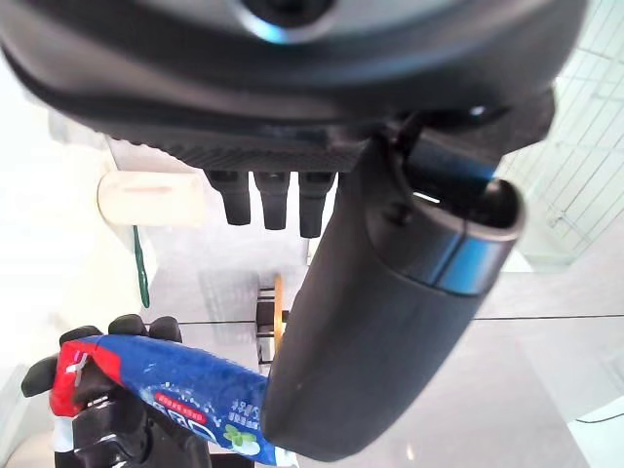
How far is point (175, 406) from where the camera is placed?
0.139 m

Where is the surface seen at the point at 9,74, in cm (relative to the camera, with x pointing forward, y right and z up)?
(26.1, -28.0, 15.5)

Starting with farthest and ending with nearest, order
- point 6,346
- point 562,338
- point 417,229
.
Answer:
1. point 562,338
2. point 6,346
3. point 417,229

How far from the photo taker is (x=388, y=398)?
6.5cm

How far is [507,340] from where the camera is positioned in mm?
825

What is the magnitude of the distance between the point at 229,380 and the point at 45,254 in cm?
30.8

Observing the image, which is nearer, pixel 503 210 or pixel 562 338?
pixel 503 210

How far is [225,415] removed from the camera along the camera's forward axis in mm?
128

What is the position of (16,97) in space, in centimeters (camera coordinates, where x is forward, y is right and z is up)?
(26.5, -27.6, 13.5)

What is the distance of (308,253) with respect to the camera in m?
0.603

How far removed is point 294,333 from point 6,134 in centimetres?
35.4

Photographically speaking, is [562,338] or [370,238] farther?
[562,338]

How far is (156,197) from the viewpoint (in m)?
0.385

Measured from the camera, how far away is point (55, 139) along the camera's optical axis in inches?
12.57

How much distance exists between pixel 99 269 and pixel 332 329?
18.30 inches

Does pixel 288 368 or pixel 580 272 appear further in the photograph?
pixel 580 272

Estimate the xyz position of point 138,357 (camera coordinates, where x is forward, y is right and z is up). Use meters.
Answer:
(0.154, -0.092, -0.060)

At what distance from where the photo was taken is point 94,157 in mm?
393

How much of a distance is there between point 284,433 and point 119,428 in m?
0.117

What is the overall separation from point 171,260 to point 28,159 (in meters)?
0.309

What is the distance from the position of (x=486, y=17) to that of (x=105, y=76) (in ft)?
0.172

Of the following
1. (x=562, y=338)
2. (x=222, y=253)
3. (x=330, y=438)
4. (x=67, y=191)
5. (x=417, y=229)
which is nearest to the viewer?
(x=417, y=229)

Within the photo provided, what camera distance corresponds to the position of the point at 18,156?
27.4 centimetres
